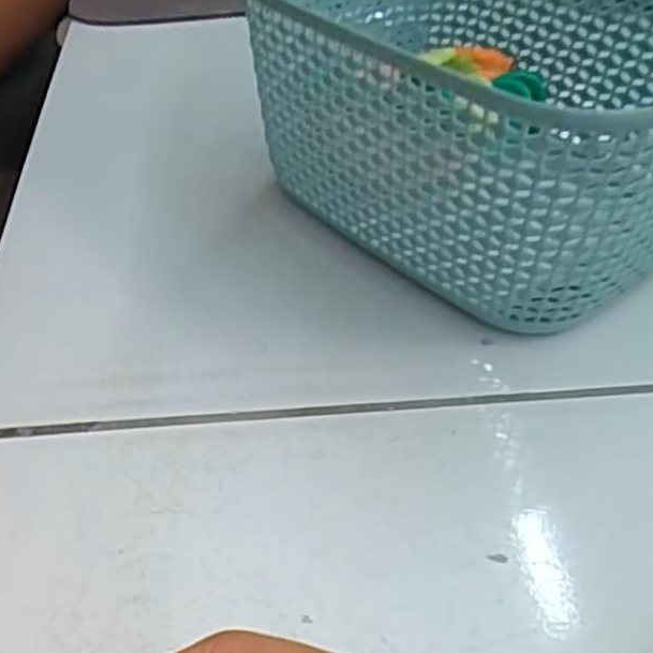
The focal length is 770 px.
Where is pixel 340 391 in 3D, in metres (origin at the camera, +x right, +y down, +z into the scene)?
(0.004, 0.021, 0.247)

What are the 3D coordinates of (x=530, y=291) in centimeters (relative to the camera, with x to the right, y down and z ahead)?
(6.1, -1.0, 24.3)

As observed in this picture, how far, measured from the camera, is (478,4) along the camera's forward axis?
33.2 centimetres

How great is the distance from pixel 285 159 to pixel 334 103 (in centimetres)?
4.4

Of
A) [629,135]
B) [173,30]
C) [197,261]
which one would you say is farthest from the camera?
[173,30]

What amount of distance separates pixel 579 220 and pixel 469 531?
0.293ft

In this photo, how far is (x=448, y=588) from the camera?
19.5cm

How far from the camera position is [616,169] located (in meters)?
0.21

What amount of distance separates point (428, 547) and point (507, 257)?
0.291ft

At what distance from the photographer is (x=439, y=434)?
0.771 ft

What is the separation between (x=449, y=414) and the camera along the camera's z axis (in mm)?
241

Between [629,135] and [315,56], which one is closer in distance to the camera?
[629,135]

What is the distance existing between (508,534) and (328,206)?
5.46 inches

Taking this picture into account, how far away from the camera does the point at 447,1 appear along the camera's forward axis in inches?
13.34

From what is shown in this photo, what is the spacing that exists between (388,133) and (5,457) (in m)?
0.15

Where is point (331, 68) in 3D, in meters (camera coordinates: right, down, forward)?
(0.001, -0.077, 0.249)

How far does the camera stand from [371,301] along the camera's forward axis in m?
0.28

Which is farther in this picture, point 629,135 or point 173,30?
point 173,30

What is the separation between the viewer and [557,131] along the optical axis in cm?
20.4

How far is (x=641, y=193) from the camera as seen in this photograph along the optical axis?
220 millimetres

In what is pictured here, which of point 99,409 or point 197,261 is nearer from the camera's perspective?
point 99,409

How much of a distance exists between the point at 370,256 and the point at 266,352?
2.25 inches

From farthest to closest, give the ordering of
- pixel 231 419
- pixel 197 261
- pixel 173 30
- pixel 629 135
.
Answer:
pixel 173 30
pixel 197 261
pixel 231 419
pixel 629 135
